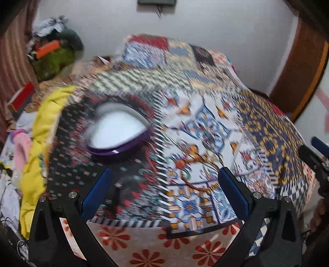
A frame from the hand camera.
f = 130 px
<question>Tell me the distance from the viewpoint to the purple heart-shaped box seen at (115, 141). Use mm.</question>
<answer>167 millimetres</answer>
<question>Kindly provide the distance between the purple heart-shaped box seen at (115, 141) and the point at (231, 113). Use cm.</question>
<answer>26 centimetres</answer>
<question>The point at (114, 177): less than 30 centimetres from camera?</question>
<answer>Yes</answer>
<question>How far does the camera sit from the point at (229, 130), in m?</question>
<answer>0.25 metres</answer>
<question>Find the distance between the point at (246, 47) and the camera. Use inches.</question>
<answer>45 inches</answer>
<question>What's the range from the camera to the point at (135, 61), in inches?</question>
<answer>19 inches</answer>
